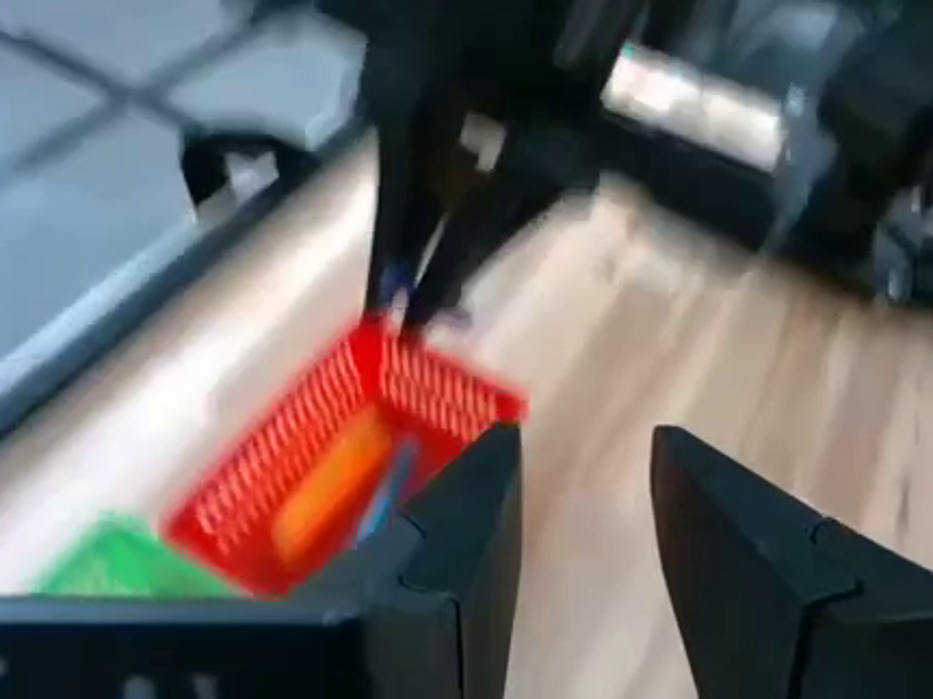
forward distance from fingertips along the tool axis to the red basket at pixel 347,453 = 24.8cm
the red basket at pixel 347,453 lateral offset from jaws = left 11.5cm
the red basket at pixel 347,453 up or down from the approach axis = down
